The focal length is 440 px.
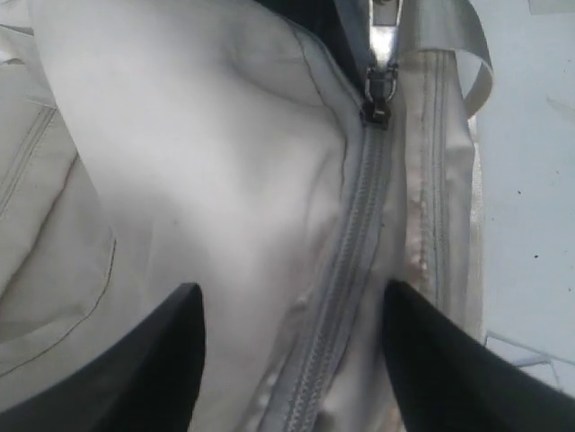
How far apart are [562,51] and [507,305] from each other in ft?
0.657

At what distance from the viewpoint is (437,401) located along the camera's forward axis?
8.2 centimetres

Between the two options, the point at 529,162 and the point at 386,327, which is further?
the point at 529,162

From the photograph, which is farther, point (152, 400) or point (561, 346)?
point (561, 346)

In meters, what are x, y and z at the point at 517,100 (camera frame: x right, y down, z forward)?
(0.170, -0.070, 0.328)

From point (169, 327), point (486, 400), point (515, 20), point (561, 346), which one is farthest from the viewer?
point (515, 20)

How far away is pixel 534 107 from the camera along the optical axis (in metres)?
0.323

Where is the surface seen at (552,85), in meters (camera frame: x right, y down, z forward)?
(0.195, -0.081, 0.327)

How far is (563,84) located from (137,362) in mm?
355

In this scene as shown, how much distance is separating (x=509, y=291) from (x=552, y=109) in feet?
0.455

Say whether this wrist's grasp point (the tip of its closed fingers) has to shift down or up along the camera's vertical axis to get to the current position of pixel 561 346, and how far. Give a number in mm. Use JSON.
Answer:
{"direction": "down", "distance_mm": 56}

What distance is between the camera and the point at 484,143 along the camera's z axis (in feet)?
1.049

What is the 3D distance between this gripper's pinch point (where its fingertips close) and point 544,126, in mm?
279

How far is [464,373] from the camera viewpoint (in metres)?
0.075

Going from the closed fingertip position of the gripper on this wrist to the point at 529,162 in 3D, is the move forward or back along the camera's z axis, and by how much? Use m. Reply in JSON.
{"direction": "forward", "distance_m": 0.188}

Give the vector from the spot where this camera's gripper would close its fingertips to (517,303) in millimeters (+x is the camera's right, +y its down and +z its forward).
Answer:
(140, 34, 153)

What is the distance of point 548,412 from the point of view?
6.2 centimetres

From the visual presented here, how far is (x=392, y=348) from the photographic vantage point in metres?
0.109

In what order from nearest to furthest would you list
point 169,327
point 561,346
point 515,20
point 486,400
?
point 486,400 < point 169,327 < point 561,346 < point 515,20

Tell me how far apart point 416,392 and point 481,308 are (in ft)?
0.668

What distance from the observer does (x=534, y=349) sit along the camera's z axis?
262 mm

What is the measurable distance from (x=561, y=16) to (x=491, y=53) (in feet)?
0.205

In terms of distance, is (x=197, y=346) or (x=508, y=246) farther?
(x=508, y=246)

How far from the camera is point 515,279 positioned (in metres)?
0.279

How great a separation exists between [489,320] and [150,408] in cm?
24.6

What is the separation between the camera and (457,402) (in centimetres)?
7.3

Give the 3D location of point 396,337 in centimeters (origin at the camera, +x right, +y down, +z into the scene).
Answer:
(2.6, 3.4, 10.6)
